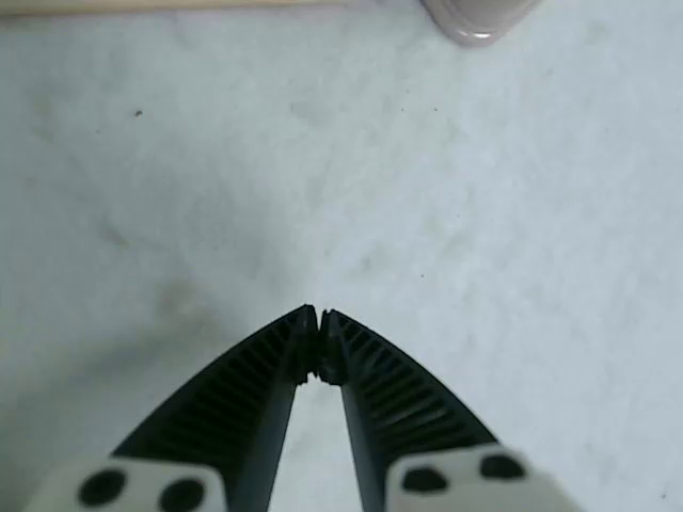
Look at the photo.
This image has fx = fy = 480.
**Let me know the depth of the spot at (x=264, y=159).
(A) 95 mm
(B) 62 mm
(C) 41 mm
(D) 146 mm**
(D)

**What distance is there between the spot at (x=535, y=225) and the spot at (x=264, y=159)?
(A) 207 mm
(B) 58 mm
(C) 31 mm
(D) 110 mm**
(D)

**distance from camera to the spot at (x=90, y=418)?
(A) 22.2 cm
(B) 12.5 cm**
(B)

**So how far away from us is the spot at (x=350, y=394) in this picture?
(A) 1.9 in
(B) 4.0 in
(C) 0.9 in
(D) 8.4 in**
(B)

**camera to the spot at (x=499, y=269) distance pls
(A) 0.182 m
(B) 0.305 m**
(A)

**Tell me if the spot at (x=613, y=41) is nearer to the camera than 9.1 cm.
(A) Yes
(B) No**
(B)

